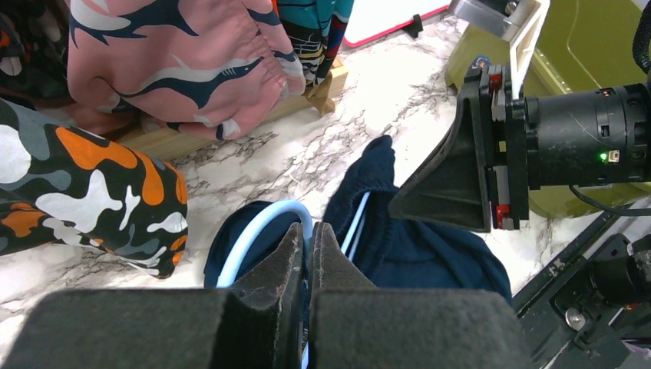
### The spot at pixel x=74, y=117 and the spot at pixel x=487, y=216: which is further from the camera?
I think the spot at pixel x=74, y=117.

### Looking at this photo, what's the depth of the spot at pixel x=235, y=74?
The camera is 0.248 metres from the spot at pixel x=235, y=74.

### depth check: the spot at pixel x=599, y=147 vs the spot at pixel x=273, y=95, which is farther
The more distant is the spot at pixel x=273, y=95.

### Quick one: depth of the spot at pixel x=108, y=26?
The camera is 0.178 metres from the spot at pixel x=108, y=26.

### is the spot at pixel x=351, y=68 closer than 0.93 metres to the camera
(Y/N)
Y

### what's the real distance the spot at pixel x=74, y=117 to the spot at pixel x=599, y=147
About 0.474 metres.

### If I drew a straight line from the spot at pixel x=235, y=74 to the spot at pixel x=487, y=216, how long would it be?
Around 0.207 metres.

